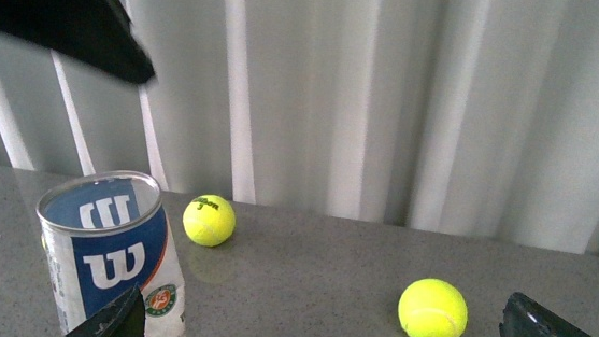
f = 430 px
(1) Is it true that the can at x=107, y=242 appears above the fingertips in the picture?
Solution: Yes.
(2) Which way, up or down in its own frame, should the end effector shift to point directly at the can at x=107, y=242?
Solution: Move down.
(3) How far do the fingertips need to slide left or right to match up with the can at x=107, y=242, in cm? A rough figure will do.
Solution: Maybe 10cm to the left.
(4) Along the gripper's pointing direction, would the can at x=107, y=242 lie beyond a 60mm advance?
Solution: yes
